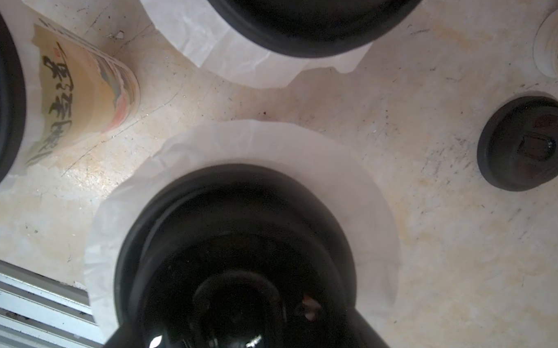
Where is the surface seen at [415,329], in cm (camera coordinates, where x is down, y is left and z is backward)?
(17.5, -16.0, -35.7)

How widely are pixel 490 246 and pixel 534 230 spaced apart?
51 mm

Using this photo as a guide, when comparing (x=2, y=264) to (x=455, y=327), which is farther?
(x=455, y=327)

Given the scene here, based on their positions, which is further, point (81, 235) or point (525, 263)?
point (525, 263)

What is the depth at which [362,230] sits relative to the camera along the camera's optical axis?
107 millimetres

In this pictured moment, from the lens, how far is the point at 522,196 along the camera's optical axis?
34.1 cm

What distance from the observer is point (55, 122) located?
10.9 centimetres

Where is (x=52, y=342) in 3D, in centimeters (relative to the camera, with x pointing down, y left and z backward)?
(17.9, 25.7, -27.4)

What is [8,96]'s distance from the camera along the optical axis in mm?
77

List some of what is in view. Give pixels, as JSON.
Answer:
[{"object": "lid", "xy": [226, 208]}]

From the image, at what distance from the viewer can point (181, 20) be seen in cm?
8.7

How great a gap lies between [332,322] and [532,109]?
1.051ft

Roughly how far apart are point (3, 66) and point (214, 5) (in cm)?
6.9

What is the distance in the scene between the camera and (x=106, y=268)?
0.09 metres

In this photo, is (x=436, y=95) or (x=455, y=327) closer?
(x=436, y=95)

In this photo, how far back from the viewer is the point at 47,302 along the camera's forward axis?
0.868ft

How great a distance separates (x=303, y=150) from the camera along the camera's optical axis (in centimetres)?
9.6

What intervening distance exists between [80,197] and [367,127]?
294mm
